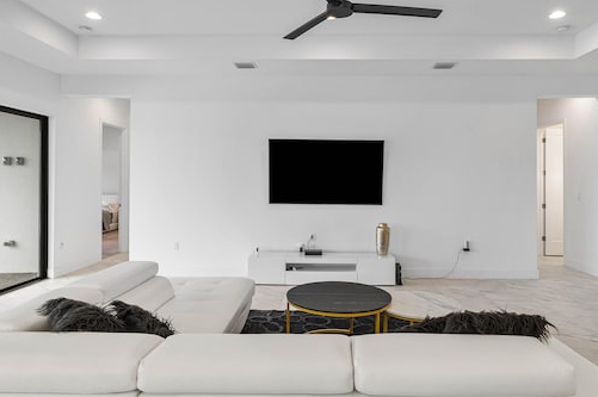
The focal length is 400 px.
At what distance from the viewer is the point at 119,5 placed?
3632 millimetres

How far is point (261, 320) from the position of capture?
3598mm

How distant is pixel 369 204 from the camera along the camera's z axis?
5.11 meters

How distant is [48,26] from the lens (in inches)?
158

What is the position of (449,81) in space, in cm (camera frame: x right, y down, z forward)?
(195, -151, 492)

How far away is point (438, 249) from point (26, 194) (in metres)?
5.12

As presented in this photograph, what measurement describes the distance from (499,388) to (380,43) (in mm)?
3784

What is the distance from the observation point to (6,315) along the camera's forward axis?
5.96 feet

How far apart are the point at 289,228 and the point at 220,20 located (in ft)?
8.54

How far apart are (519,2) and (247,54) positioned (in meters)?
2.72

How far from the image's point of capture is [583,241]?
5266 mm

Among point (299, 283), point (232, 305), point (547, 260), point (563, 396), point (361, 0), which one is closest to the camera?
point (563, 396)

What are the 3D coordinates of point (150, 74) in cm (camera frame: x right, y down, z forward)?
(-185, -157, 508)

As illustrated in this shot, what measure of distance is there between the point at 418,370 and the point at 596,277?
206 inches

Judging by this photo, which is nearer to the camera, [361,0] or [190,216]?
[361,0]

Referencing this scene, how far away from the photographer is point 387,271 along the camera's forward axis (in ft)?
15.6

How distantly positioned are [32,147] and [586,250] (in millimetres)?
7302

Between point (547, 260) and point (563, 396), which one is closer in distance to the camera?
point (563, 396)

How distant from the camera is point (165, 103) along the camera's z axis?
5.27 meters

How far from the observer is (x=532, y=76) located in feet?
15.7

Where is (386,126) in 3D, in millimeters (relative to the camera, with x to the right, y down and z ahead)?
(1144, -938, 5057)

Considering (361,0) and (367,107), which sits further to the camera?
(367,107)

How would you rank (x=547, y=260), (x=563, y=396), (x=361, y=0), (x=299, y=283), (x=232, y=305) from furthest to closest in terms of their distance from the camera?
(x=547, y=260) > (x=299, y=283) > (x=361, y=0) > (x=232, y=305) > (x=563, y=396)
